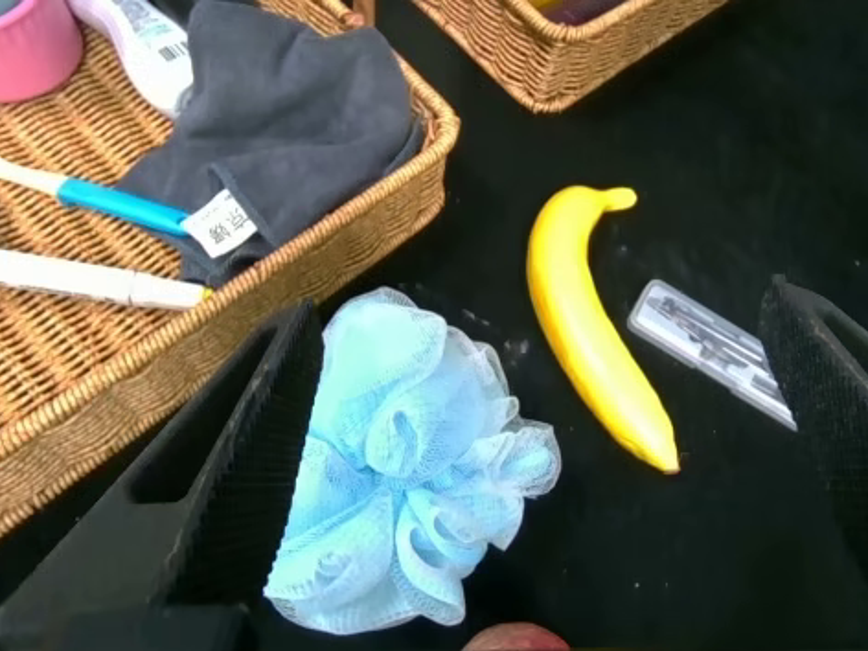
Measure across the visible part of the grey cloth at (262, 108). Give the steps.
Real size ≈ 16.2 cm
Endpoints: (136, 194), (375, 32)
Apparent size = √((375 - 136)² + (194 - 32)²) = 289 px
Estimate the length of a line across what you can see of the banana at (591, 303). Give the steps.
Real size ≈ 15.5 cm
Endpoints: (573, 188), (614, 439)
Apparent size = √((614 - 573)² + (439 - 188)²) = 254 px
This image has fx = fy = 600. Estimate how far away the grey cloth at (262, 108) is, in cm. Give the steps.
Distance = focal length × real size / apparent size = 600 × 16.2 / 289 = 33.6 cm
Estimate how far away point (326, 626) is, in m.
0.225
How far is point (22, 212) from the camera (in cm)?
32.3
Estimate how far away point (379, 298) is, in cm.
23.9
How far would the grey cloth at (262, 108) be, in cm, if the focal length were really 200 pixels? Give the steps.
Distance = focal length × real size / apparent size = 200 × 16.2 / 289 = 11.2 cm
